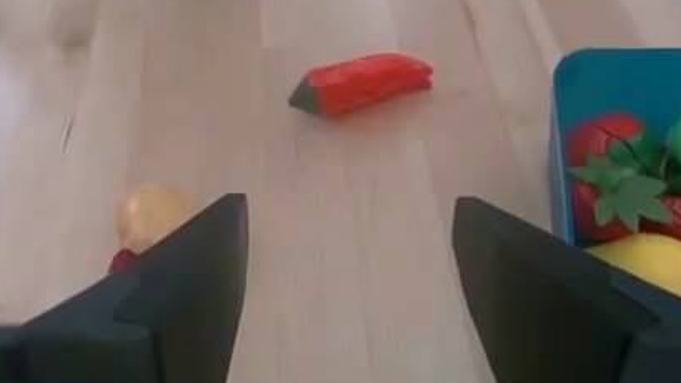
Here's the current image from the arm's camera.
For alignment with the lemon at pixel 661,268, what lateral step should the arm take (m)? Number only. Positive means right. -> 0.136
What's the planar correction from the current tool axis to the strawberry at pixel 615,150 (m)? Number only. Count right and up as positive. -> [0.135, -0.034]
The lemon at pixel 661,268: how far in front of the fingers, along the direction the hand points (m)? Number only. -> 0.088
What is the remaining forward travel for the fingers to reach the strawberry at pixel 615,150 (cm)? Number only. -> 13.3
